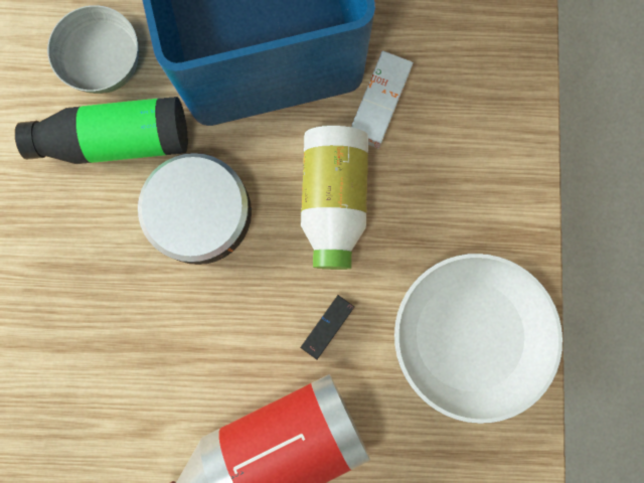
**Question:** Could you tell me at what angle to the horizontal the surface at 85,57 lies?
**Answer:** 0 deg.

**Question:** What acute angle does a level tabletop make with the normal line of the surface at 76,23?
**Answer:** 19 deg.

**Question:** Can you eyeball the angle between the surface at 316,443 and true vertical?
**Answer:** 89 deg.

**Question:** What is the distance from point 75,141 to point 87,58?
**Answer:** 9 centimeters.

